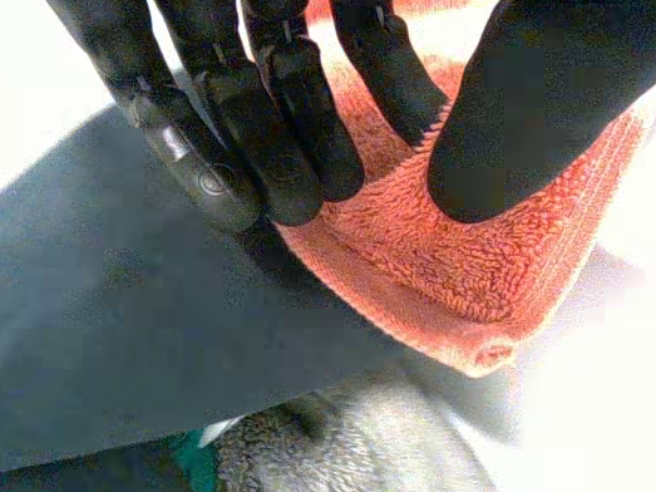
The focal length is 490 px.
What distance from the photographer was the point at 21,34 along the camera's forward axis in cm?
48.6

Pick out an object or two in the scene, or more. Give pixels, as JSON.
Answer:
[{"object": "grey towel", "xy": [345, 467]}]

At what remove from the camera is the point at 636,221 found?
0.516 ft

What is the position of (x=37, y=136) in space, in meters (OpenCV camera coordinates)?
(-0.306, -0.116, 0.522)

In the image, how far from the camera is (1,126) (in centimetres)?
50.7

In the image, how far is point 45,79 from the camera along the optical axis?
50.8 cm

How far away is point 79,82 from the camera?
0.521 meters

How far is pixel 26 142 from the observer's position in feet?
1.705

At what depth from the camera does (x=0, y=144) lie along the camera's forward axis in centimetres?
51.1

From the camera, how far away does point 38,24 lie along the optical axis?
0.489 meters
